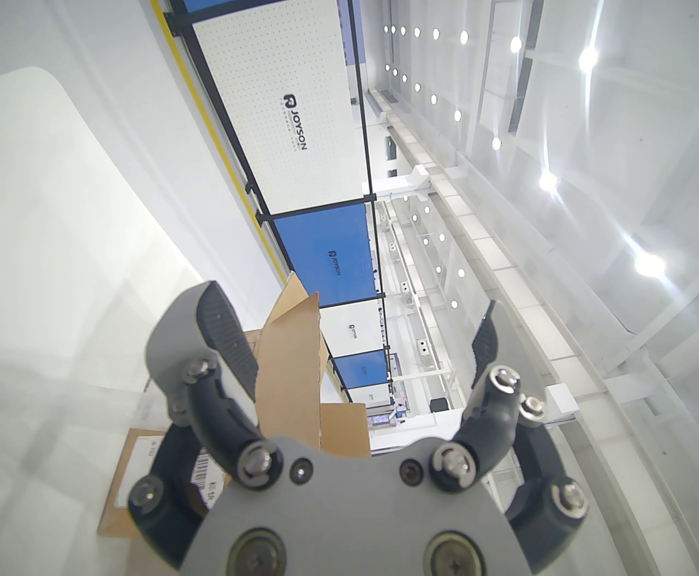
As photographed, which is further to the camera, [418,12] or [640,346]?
[418,12]

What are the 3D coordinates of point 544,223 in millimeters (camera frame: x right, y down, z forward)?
(3541, -1220, 4808)

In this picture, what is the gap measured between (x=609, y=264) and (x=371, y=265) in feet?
12.393

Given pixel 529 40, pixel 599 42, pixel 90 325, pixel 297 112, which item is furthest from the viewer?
pixel 529 40

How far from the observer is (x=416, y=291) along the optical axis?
24.870ft

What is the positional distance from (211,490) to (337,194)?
7.801ft

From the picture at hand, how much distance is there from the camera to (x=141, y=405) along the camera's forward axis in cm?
33.5

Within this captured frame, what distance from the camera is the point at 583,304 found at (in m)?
4.306

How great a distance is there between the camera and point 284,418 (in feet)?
0.847

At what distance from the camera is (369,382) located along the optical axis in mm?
4629

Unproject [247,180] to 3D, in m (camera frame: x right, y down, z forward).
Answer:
(-0.968, -0.960, 2.284)

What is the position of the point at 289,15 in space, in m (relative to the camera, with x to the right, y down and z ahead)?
(-0.425, -1.716, 1.526)

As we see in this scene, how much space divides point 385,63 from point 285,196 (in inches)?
358.32

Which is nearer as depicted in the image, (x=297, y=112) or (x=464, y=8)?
(x=297, y=112)

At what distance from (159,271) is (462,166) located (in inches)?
302.44

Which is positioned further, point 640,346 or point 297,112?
point 640,346

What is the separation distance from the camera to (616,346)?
3.874 meters

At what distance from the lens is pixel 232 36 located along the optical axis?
5.145ft

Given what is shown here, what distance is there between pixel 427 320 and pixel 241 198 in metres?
6.195

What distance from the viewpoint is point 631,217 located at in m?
3.323

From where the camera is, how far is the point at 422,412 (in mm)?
6211

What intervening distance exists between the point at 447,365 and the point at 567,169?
15.906 ft

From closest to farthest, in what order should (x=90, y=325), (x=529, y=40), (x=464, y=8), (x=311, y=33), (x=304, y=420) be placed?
(x=304, y=420), (x=90, y=325), (x=311, y=33), (x=529, y=40), (x=464, y=8)
